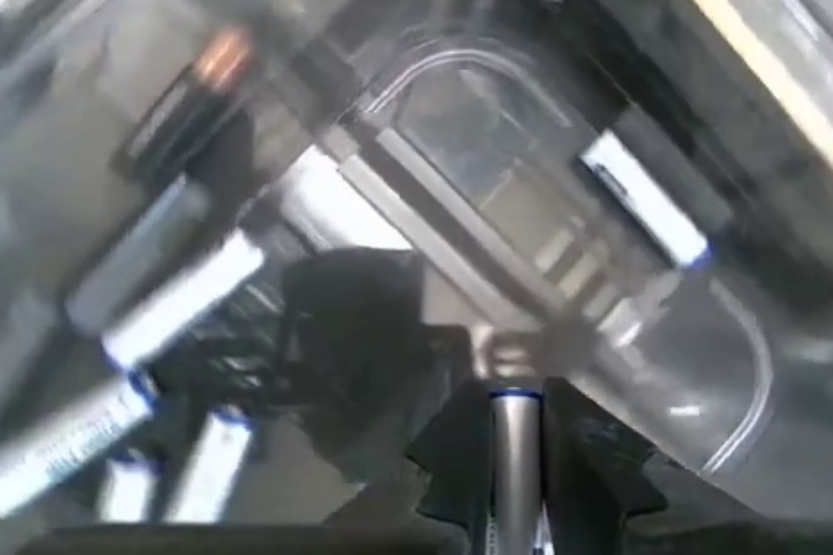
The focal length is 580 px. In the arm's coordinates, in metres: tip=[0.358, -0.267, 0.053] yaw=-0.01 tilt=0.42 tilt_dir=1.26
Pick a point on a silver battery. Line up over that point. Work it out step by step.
Silver battery: pixel (47, 454)
Spot straight below the gripper: (508, 408)
Gap right in the image ≈ -0.100 m
Gap up in the image ≈ -0.014 m
Image right, in the arm's axes = (cos(yaw), sin(yaw)) = (cos(-0.01), sin(-0.01)) = (1.000, -0.010)
Image up, in the arm's axes = (-sin(yaw), cos(yaw)) = (0.010, 1.000)
Move = gap right × image right + gap up × image up = -0.100 × (1.000, -0.010) + (-0.014) × (0.010, 1.000) = (-0.100, -0.013) m
Goal = tip + move = (0.358, -0.267) + (-0.100, -0.013) = (0.258, -0.280) m
Length of the move = √((-0.100)² + (-0.013)²) = 0.101 m
Lined up to begin with (within 0.02 m)? 0.101 ≥ 0.02, so no
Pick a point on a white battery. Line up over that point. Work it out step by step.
White battery: pixel (206, 482)
Spot straight below the gripper: (508, 408)
Gap right in the image ≈ -0.066 m
Gap up in the image ≈ -0.023 m
Image right, in the arm's axes = (cos(yaw), sin(yaw)) = (cos(-0.01), sin(-0.01)) = (1.000, -0.010)
Image up, in the arm's axes = (-sin(yaw), cos(yaw)) = (0.010, 1.000)
Move = gap right × image right + gap up × image up = -0.066 × (1.000, -0.010) + (-0.023) × (0.010, 1.000) = (-0.066, -0.022) m
Goal = tip + move = (0.358, -0.267) + (-0.066, -0.022) = (0.292, -0.289) m
Length of the move = √((-0.066)² + (-0.022)²) = 0.070 m
Lined up to begin with (within 0.02 m)? 0.070 ≥ 0.02, so no
